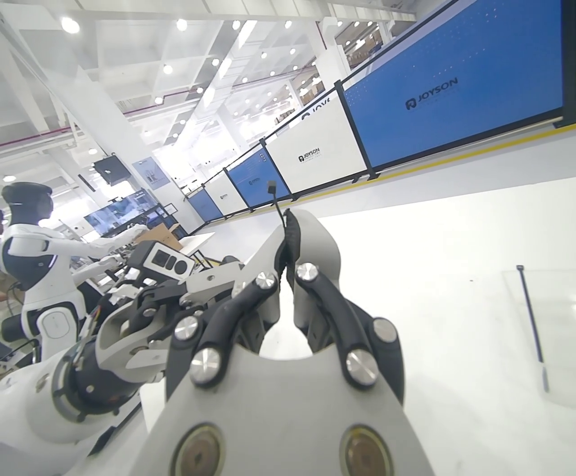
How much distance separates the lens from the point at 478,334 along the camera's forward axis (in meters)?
0.203

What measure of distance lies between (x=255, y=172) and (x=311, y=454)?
12.041 feet

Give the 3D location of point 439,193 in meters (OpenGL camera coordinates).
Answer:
(1.126, 0.269, -1.551)

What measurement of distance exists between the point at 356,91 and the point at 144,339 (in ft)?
8.205

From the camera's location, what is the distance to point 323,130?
245.8 cm

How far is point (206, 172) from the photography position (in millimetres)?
5692

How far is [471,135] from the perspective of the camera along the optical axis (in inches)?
70.68

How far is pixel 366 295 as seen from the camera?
0.312m

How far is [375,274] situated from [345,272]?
0.184ft

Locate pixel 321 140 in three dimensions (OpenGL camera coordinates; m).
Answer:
(0.369, 1.102, -2.555)

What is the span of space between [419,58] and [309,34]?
4332 mm

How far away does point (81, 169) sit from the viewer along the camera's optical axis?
13.943 feet

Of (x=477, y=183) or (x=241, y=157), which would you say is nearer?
(x=477, y=183)

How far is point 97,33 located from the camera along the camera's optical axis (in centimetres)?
356.6

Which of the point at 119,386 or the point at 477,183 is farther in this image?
the point at 477,183

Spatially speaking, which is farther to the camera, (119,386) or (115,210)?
(115,210)

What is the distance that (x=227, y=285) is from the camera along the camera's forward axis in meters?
0.169

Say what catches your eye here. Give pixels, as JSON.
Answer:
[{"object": "black zip tie", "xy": [275, 198]}, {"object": "clear sheet", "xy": [559, 288]}]
